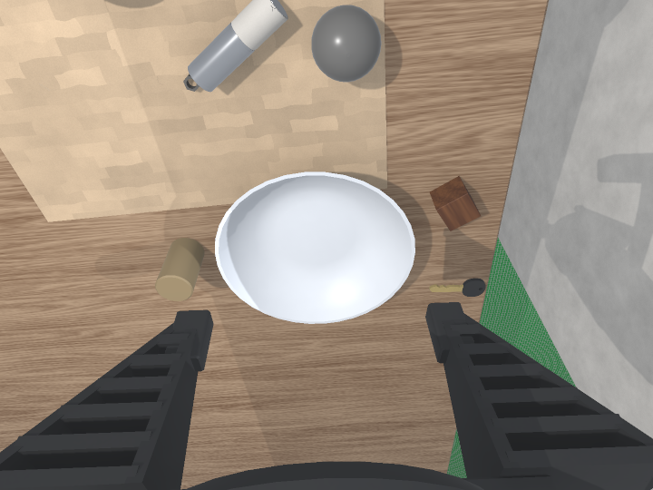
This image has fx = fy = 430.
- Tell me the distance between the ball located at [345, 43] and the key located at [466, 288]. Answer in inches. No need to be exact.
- Somewhere around 11 in.
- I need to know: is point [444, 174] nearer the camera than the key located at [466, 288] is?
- Yep.
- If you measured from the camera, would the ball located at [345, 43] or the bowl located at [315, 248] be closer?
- It looks like the ball is nearer.
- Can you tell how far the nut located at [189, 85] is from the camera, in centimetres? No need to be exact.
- Its depth is about 30 cm.
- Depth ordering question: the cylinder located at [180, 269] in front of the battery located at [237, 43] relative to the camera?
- Nope.
